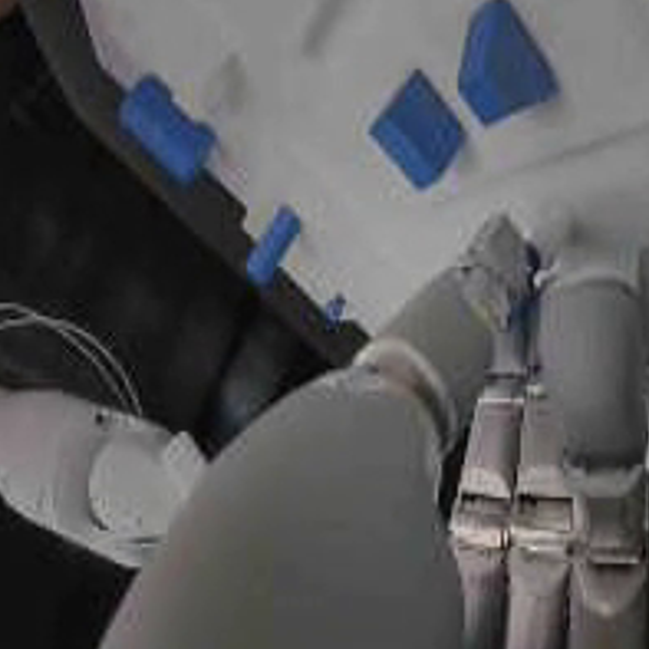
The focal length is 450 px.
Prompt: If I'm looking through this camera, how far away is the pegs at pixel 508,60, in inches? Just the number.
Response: 3.1

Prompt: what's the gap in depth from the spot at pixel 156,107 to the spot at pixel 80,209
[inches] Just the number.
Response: 17.8

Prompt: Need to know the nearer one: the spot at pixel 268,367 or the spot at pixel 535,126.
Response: spot at pixel 535,126

